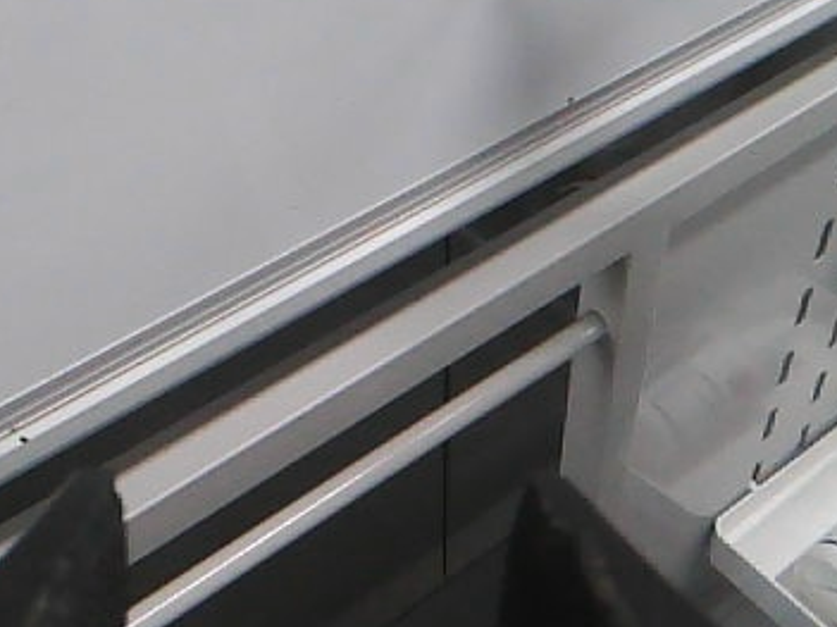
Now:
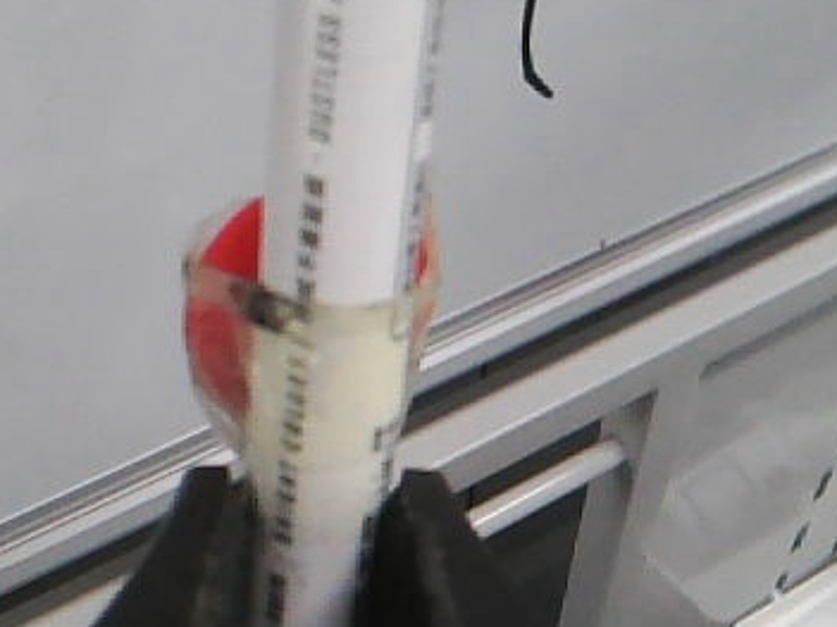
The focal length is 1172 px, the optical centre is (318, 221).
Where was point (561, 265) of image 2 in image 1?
[535, 122]
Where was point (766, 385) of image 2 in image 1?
[727, 257]
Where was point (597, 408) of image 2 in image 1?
[574, 275]
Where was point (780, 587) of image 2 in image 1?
[756, 478]
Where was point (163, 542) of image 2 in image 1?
on the gripper
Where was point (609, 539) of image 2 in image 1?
[596, 420]
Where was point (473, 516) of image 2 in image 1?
[468, 395]
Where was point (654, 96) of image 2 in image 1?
out of view
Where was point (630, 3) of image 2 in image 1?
out of view
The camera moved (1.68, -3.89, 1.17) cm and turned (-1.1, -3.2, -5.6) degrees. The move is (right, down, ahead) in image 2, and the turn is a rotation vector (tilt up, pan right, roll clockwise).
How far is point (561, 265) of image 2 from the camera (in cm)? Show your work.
Same point in image 1: (535, 122)
Lens distortion: small
Corrected for the turn = (535, 122) rotated by (1.1, 3.2, 5.6) degrees = (614, 123)
Parallax in y = 123 - 265 = -142 px
Pixels from centre = 123 - 221 = -98 px
Depth = (focal length · move down - pixels from centre · move ahead) / parallax = (1172 · (-3.89) - (-98) · 1.17) / (-142) = (-4559.08 - (-114.66)) / (-142) = -4444.42 / (-142) = 31.3 cm
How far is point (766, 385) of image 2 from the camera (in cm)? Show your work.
Same point in image 1: (727, 257)
Lens distortion: small
Corrected for the turn = (727, 257) rotated by (1.1, 3.2, 5.6) degrees = (797, 279)
Parallax in y = 279 - 385 = -106 px
Pixels from centre = 279 - 221 = 58 px
Depth = (focal length · move down - pixels from centre · move ahead) / parallax = (1172 · (-3.89) - 58 · 1.17) / (-106) = (-4559.08 - 67.86) / (-106) = -4626.94 / (-106) = 43.7 cm
